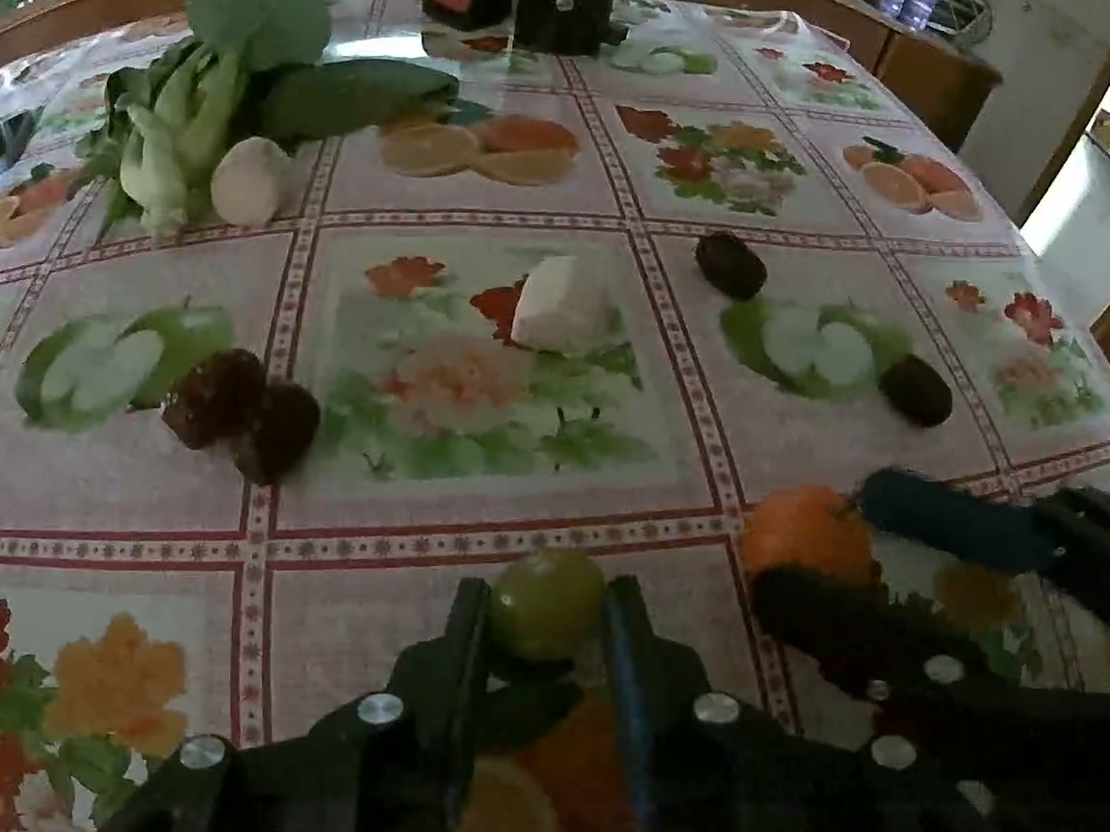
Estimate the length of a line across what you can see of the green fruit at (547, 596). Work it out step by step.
Actual span ~ 2.3 cm
Endpoints: (540, 661), (553, 549)
Span in pixels = sqrt((553 - 540)**2 + (661 - 549)**2) = 113 px
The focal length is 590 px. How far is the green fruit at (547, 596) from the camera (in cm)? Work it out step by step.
Distance = focal length * actual span / span in pixels = 590 * 2.3 / 113 = 12.0 cm
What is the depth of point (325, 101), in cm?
22.8
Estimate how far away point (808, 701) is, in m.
0.126
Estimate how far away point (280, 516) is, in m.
0.133
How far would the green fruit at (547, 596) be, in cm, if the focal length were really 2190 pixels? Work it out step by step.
Distance = focal length * actual span / span in pixels = 2190 * 2.3 / 113 = 44.6 cm
